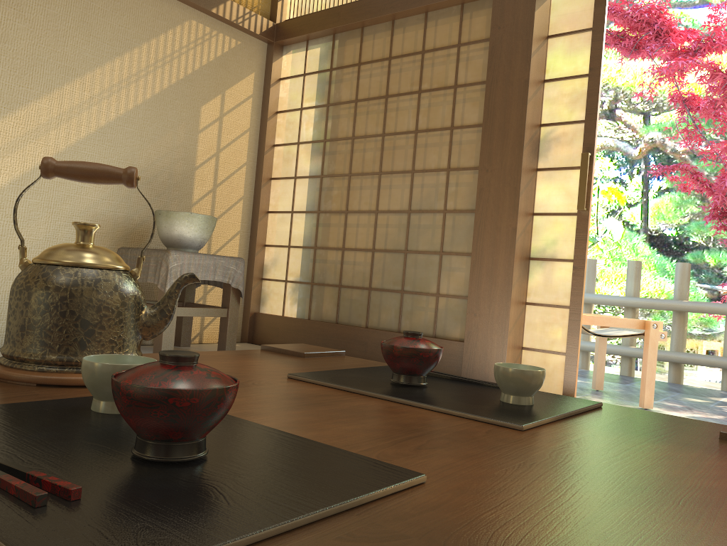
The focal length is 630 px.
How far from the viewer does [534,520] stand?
1.49 feet

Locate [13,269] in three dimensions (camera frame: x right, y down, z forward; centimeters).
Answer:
(-188, -2, 339)

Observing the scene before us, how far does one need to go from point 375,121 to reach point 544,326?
1.72 metres

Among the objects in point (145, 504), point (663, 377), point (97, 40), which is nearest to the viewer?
point (145, 504)

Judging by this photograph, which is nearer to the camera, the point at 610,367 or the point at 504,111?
the point at 504,111

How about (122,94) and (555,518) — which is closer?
(555,518)

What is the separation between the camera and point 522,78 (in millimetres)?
3399

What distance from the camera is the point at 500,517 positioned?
454 mm

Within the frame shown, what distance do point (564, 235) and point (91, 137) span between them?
2757mm

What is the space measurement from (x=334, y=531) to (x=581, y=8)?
3.64 meters

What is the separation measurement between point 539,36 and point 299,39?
6.07ft

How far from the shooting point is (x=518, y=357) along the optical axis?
11.4ft

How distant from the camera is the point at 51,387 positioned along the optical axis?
770mm

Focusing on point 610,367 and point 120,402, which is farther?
point 610,367

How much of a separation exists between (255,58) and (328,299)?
187 cm

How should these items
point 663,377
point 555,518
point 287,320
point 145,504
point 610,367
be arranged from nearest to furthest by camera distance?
point 145,504
point 555,518
point 287,320
point 663,377
point 610,367

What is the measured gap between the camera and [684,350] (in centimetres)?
539

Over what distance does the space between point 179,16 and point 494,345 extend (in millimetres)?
2888

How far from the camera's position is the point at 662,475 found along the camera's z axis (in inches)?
24.0

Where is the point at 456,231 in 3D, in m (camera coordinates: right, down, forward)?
(0.54, -0.24, 3.70)

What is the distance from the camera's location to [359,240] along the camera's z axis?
13.6 ft

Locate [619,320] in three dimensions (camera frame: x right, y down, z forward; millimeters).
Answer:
(1570, 290, 3863)

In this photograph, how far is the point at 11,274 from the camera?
133 inches
